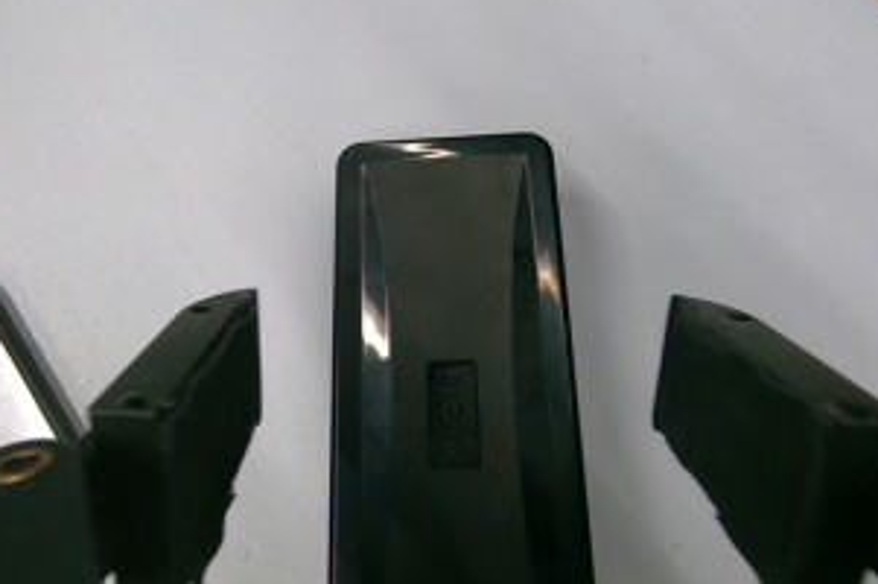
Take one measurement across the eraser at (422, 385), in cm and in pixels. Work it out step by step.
Real size ≈ 4.7 cm
Edge pixels: (336, 385), (573, 385)
Size in pixels = 573 - 336 = 237 px
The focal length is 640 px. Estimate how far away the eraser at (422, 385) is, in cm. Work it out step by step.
Depth = focal length · real size / size in pixels = 640 · 4.7 / 237 = 12.7 cm
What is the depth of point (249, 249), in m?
0.173
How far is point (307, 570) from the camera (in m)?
0.145
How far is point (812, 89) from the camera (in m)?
0.172
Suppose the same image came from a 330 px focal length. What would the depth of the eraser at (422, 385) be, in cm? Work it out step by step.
Depth = focal length · real size / size in pixels = 330 · 4.7 / 237 = 6.5 cm
